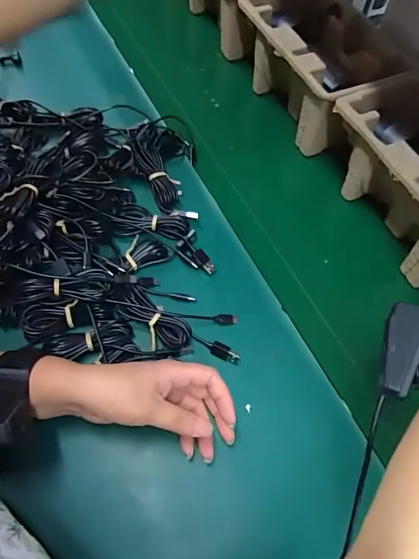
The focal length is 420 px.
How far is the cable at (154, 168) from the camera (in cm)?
52.8
